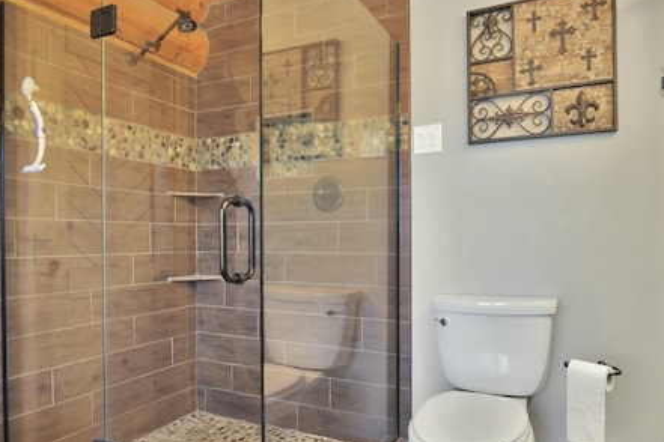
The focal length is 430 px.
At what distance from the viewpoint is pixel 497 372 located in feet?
5.05

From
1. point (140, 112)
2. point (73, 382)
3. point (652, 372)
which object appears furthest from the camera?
point (140, 112)

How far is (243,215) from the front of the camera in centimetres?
238

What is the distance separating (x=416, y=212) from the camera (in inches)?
75.9

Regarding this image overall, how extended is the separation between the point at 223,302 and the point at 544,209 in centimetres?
172

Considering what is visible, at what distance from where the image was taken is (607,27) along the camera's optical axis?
5.24ft

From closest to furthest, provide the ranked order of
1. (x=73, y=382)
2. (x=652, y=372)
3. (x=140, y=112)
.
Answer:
(x=652, y=372)
(x=73, y=382)
(x=140, y=112)

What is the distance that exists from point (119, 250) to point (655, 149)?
2.39 meters

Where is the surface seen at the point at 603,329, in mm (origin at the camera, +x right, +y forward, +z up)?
(1064, 1564, -428)

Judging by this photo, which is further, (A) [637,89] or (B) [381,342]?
(B) [381,342]

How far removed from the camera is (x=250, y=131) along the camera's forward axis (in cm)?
237

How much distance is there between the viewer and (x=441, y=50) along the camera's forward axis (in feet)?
6.27

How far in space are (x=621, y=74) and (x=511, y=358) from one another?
3.83 feet

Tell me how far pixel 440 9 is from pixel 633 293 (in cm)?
145

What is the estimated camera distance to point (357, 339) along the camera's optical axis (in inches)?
77.0

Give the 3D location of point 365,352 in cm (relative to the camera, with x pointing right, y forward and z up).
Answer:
(16, 196, -62)

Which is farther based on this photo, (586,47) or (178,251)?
(178,251)

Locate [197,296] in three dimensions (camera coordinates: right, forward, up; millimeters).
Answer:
(-755, 2480, -439)

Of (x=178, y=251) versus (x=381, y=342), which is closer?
(x=381, y=342)

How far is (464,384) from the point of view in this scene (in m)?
1.61

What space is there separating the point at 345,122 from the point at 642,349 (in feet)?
5.07

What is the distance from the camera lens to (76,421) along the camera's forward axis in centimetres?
192

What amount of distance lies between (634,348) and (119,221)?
92.6 inches
